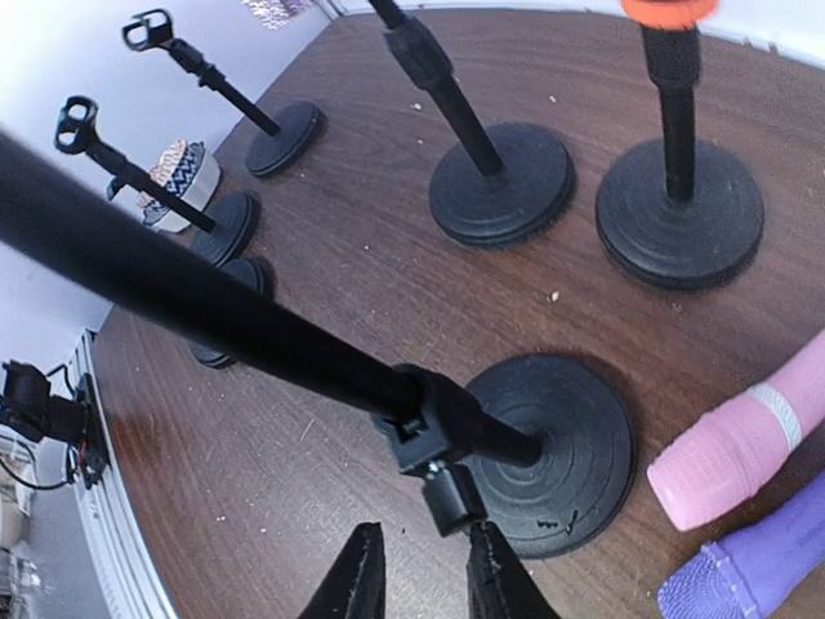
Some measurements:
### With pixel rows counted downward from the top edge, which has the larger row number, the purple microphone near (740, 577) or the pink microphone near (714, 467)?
The purple microphone.

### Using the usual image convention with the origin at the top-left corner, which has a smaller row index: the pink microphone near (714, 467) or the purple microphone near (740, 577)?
The pink microphone.

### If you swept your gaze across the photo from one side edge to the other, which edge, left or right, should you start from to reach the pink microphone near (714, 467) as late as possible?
Left.

